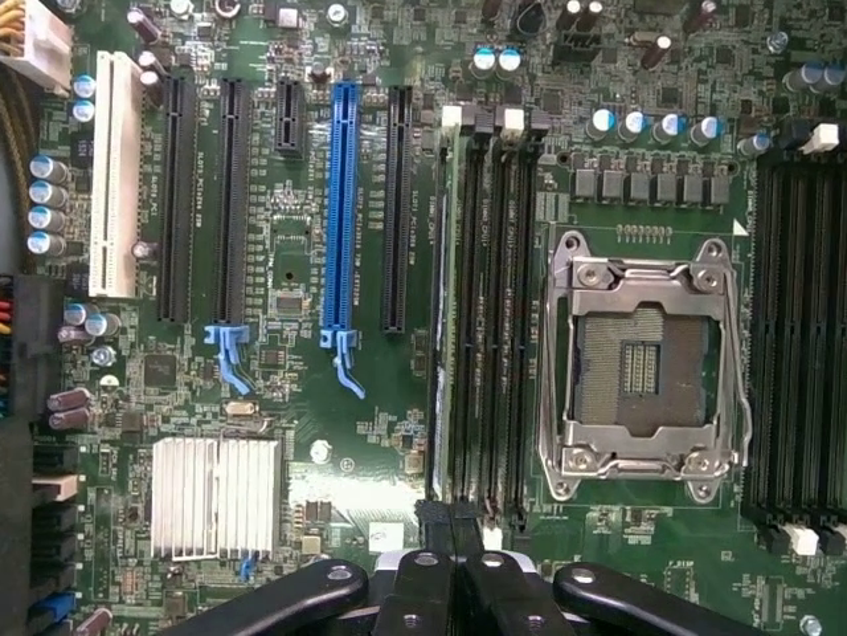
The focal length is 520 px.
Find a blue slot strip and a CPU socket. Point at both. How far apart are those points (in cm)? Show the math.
Blue slot strip: pixel (339, 337), depth ≈ 18.6 cm
CPU socket: pixel (642, 374), depth ≈ 20.0 cm
Offset across the image ≈ 11.5 cm
Depth offset = 20.0 − 18.6 = 1.4 cm
Total distance = √(offset across the image² + depth offset²) = √(11.5² + 1.4²) = 11.6 cm
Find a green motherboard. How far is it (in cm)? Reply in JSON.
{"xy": [346, 460], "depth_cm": 19.9}
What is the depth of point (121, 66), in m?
0.181
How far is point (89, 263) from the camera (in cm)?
19.4
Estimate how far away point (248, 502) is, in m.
0.190
